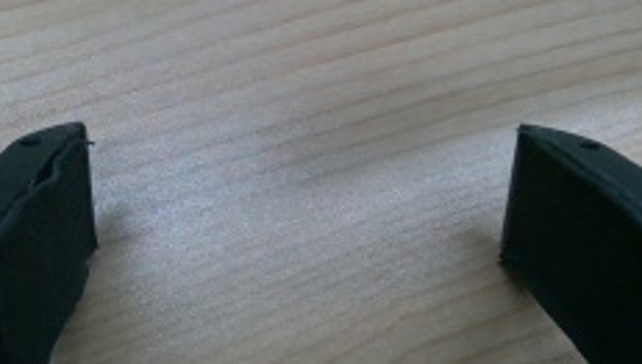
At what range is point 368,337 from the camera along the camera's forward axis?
4.03 inches

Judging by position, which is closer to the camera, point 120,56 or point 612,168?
point 612,168

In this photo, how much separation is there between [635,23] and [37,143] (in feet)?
0.410

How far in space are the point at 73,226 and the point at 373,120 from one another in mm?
62

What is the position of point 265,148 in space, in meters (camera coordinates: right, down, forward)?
(-0.011, -0.006, 0.114)

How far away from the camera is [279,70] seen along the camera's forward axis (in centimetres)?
12.2

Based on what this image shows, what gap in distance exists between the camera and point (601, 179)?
0.080 meters

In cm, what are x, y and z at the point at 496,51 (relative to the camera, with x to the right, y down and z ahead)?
(3.6, -2.8, 13.0)

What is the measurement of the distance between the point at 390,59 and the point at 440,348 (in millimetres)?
57

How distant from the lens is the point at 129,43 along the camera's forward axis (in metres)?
0.121

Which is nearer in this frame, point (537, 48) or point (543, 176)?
point (543, 176)

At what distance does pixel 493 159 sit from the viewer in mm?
120

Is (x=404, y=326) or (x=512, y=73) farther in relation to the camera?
(x=512, y=73)

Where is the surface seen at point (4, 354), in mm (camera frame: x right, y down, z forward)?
(-34, 18, 62)

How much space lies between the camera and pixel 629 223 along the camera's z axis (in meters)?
0.075

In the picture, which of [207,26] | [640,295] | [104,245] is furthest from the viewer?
[207,26]

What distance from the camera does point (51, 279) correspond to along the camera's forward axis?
7.3 centimetres

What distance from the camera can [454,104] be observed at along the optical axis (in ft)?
0.406

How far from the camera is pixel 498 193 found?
0.117 meters

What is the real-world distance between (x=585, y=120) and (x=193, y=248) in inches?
3.16

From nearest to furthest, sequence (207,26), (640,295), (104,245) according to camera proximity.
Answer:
(640,295)
(104,245)
(207,26)

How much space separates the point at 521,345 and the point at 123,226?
2.73 inches
